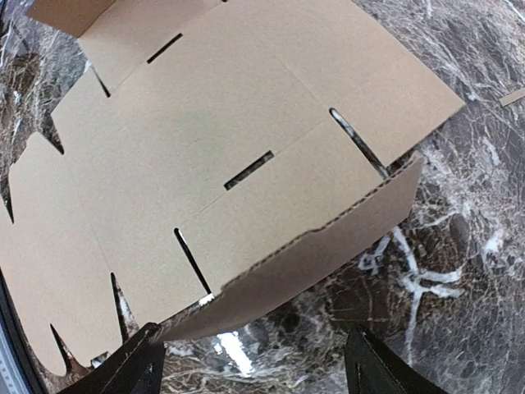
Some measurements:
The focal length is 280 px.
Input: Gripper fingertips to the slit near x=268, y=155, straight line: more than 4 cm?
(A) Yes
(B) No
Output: (A) Yes
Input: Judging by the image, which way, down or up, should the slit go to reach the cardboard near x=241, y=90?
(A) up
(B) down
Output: (A) up
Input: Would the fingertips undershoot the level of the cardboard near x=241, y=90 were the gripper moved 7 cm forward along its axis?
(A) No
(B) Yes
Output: (B) Yes
